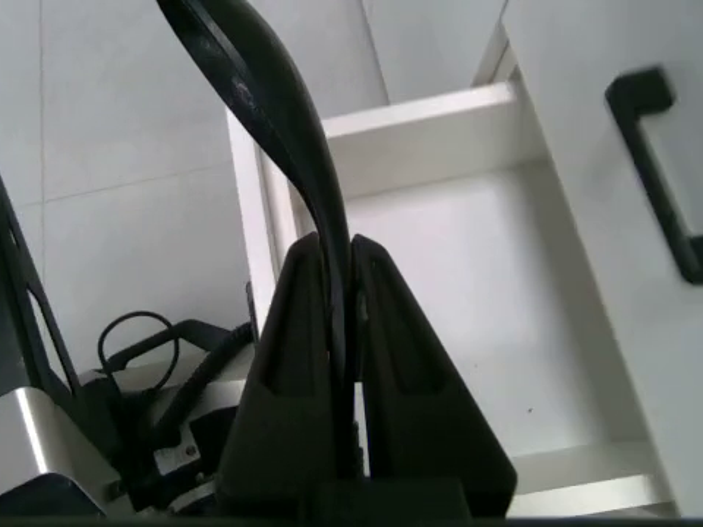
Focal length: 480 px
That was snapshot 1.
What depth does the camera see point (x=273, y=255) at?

334 millimetres.

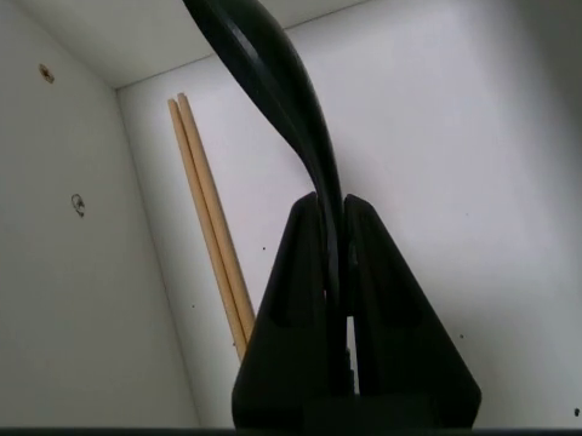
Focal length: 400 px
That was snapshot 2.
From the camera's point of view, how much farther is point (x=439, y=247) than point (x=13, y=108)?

Roughly 47 millimetres.

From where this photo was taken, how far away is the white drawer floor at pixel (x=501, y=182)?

Depth: 200 millimetres.

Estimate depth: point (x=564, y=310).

Point (x=564, y=310) sits about 186 millimetres away.

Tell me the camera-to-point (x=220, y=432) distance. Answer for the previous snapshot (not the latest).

It's roughly 614 millimetres from the lens.

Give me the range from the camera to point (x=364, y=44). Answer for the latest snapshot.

Its depth is about 222 millimetres.

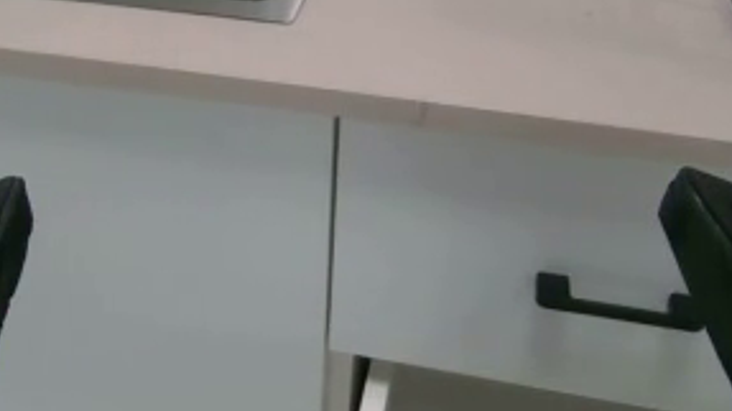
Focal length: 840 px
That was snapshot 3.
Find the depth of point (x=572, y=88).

Roughly 485 millimetres.

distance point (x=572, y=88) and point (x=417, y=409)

The distance is about 406 millimetres.

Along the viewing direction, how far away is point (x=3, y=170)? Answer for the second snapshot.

Close to 140 millimetres.

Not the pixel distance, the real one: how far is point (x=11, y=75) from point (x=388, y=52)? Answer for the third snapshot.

The distance is about 228 millimetres.

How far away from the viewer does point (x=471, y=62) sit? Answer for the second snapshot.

Point (x=471, y=62) sits about 211 millimetres away.

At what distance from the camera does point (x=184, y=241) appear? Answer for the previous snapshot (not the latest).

It's roughly 224 millimetres from the lens.

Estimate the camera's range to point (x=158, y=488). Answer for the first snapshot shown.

582 millimetres, roughly.

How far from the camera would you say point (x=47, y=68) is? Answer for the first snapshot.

1020 millimetres or so.

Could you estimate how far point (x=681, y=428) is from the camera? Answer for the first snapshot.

The depth is 270 millimetres.

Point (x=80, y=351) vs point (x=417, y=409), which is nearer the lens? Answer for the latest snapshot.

point (x=80, y=351)

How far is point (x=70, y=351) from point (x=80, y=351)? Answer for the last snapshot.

I'd say 10 millimetres.

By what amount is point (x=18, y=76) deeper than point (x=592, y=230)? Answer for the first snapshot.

713 millimetres more distance.

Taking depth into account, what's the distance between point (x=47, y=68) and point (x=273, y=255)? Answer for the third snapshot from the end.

Roughly 1037 millimetres in a straight line.

